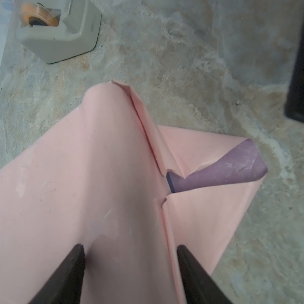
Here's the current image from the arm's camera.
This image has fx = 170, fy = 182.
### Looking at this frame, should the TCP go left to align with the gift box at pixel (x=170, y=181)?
no

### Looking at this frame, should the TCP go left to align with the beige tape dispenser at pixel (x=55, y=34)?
yes

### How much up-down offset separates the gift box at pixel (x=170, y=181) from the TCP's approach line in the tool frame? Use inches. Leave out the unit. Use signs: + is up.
+0.3

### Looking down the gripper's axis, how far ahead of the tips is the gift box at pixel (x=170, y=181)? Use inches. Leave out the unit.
2.0

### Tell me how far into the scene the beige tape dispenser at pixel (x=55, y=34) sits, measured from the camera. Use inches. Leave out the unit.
8.7

